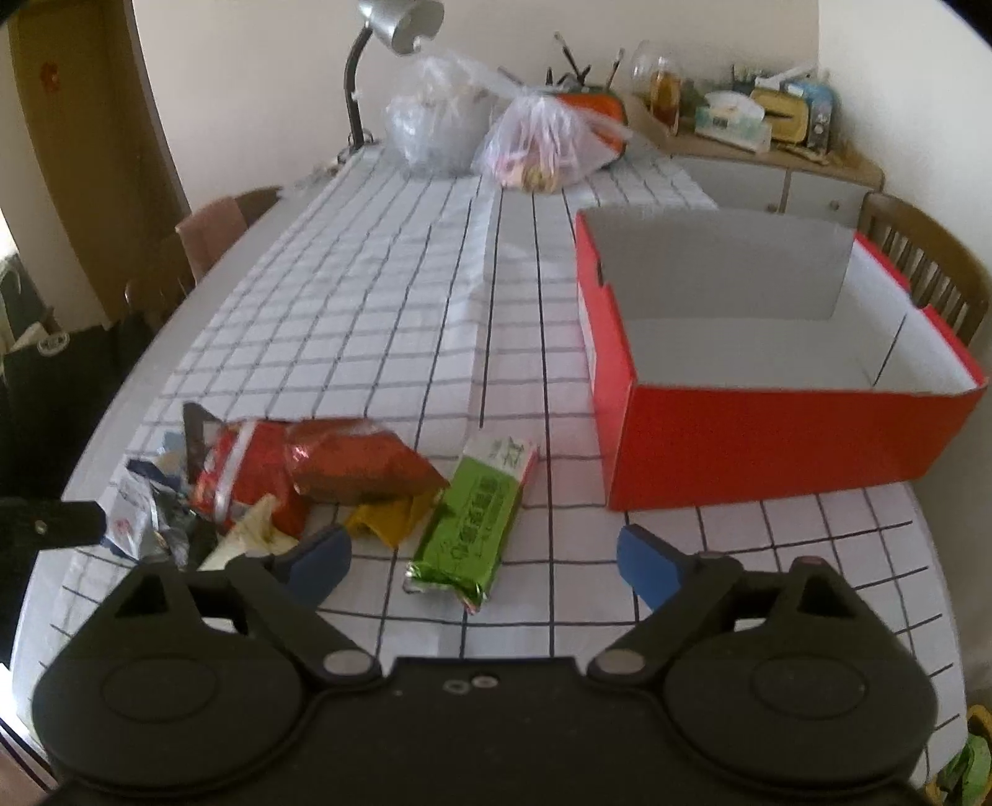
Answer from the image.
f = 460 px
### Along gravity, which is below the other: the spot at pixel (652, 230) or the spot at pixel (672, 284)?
spot at pixel (672, 284)

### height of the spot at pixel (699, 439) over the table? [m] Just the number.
0.071

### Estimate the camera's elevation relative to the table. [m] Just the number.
0.244

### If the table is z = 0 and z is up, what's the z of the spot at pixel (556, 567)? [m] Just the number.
0.000

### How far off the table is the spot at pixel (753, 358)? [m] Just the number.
0.000

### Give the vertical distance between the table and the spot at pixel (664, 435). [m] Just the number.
0.074

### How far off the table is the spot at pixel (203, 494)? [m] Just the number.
0.030

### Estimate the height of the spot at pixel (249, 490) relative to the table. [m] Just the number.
0.028

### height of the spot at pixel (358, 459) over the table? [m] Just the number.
0.067

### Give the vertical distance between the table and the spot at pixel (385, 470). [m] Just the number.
0.056

